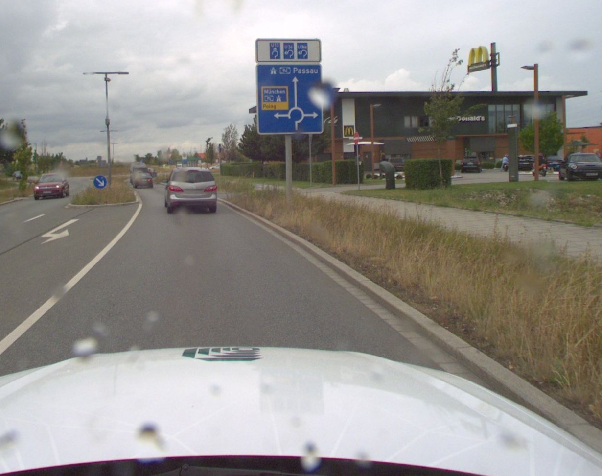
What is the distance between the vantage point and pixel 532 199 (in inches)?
763

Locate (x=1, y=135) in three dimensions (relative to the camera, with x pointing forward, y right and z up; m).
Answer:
(50.21, -35.75, 11.62)

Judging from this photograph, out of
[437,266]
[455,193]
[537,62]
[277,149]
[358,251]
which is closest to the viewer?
[437,266]

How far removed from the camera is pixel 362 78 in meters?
17.5

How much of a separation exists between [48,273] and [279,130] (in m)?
11.9

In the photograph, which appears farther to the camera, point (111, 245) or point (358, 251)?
point (111, 245)

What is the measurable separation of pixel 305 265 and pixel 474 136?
201 feet

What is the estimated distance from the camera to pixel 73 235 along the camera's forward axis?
10.8 metres

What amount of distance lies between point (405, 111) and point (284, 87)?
149 ft

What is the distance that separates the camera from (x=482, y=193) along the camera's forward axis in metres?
19.9

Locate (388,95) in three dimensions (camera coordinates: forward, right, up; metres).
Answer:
(56.41, 9.80, 16.50)

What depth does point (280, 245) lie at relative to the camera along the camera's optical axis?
958 cm

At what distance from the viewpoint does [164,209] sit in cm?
1775

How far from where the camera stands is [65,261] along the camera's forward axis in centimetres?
772

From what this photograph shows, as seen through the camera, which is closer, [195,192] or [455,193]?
[195,192]

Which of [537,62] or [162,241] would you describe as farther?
[537,62]

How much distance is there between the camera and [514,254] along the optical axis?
277 inches

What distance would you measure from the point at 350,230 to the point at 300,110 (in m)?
9.33

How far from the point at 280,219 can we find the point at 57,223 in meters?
6.68

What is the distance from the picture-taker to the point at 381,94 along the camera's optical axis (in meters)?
56.1

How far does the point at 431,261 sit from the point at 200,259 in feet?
11.9

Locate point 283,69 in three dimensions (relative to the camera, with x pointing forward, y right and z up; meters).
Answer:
(17.19, -0.69, 6.15)

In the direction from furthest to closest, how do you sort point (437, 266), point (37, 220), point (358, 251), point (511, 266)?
point (37, 220) > point (358, 251) > point (437, 266) > point (511, 266)
